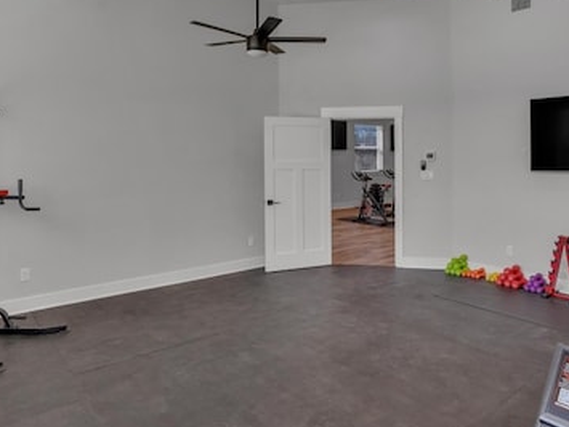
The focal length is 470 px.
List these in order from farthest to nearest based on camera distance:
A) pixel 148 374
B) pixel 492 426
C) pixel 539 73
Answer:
pixel 539 73 > pixel 148 374 > pixel 492 426

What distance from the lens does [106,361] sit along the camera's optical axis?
3.98 meters

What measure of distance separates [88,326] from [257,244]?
2496 mm

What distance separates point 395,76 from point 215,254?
134 inches

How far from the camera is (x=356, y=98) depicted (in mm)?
6369

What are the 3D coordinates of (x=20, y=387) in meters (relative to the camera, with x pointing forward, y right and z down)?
(3.66, -1.76, 1.16)

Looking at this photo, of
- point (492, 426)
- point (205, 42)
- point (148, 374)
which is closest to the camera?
point (492, 426)

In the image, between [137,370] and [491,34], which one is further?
[491,34]

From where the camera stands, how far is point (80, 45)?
5.28 meters

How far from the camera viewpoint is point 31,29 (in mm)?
4999

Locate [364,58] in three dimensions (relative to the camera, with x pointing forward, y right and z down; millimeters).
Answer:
(6270, 1128, -2168)

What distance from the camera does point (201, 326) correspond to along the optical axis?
4610 mm

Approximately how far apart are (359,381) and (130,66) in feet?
14.1

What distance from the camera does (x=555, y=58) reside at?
4.81 m

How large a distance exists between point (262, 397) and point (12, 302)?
10.5ft

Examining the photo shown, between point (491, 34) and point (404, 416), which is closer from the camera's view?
point (404, 416)

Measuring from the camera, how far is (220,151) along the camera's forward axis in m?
6.31

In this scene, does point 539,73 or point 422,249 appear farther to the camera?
point 422,249

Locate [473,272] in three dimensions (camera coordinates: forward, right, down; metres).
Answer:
(5.74, 2.40, 0.74)

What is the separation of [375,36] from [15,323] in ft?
17.2

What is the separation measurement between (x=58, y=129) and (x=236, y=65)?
2278 mm

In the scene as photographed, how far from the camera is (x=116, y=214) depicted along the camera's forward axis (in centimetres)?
568

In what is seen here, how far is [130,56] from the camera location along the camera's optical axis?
5569mm
